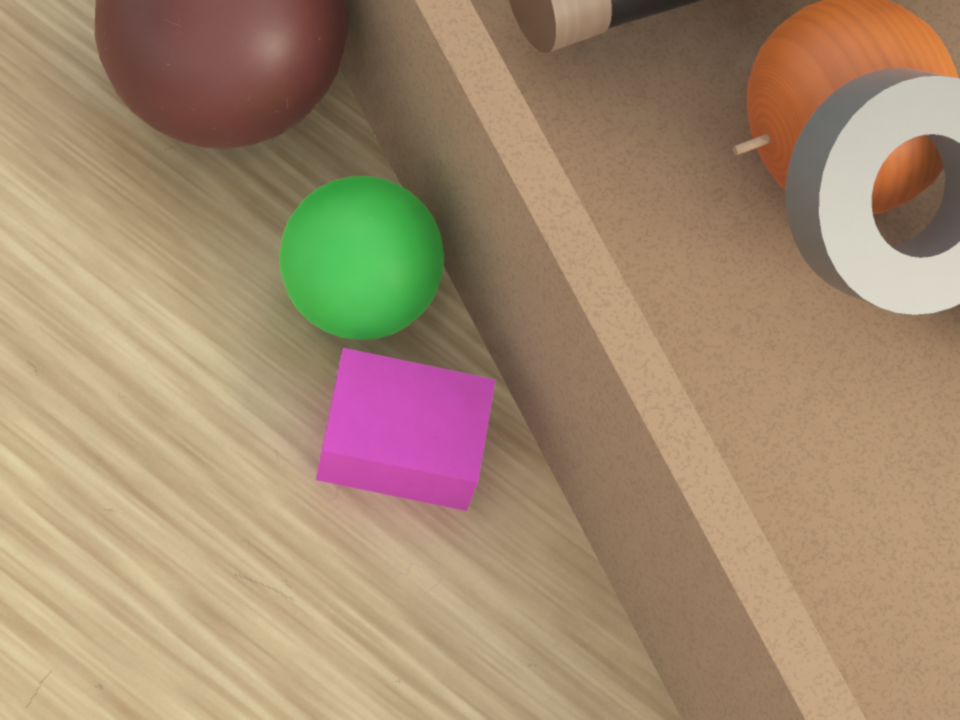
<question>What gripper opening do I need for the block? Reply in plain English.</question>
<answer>The block has a width of 40 mm.</answer>
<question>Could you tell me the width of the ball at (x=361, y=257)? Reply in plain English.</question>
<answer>The ball at (x=361, y=257) measures 42 mm across.</answer>
